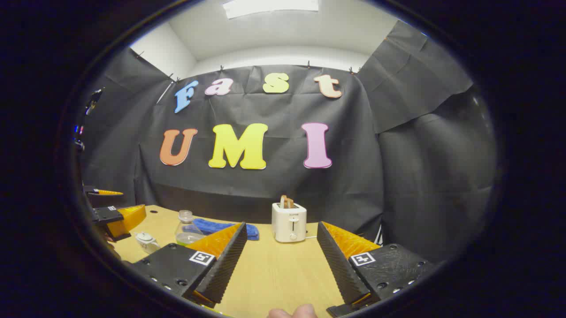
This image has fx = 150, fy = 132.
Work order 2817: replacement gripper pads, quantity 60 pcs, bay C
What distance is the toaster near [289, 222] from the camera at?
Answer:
Roughly 50.5 cm.
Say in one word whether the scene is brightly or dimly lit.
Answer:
Brightly
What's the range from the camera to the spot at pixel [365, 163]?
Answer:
Roughly 74.6 cm.
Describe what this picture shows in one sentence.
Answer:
A fisheye view shows a gripper's two jaws over a light wooden table with a white toaster holding bread, in front of a black curtain hung with colorful letters spelling "Fast UMI".
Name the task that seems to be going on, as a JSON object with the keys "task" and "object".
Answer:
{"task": "handling a toaster or the bread in it with a gripper", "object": "toaster"}
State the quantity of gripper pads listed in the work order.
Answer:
60 pcs
